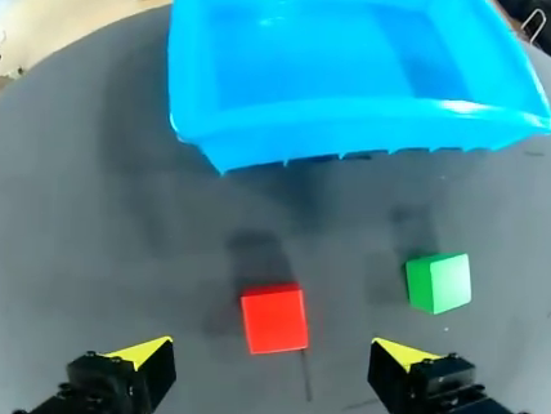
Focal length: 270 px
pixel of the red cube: <274, 319>
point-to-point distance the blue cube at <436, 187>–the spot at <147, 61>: Not in this picture.
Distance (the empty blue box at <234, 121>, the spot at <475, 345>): 21.5cm.
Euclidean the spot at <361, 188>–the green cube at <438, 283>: 7.1cm.
